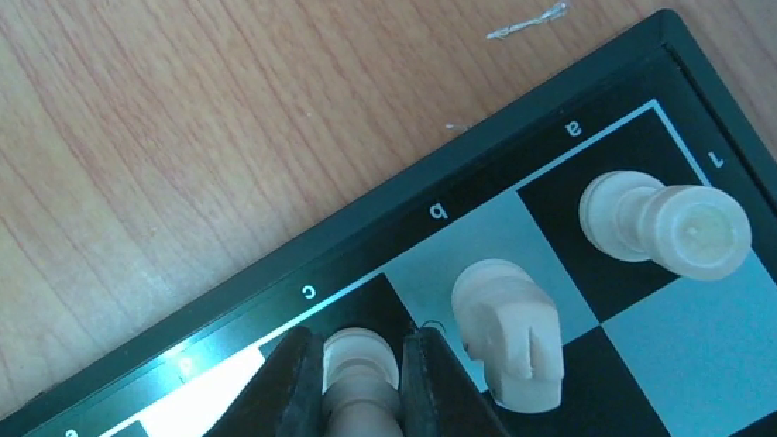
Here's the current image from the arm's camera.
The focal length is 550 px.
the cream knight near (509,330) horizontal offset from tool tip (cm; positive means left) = -2.0
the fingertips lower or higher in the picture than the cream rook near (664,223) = lower
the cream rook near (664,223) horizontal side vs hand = right
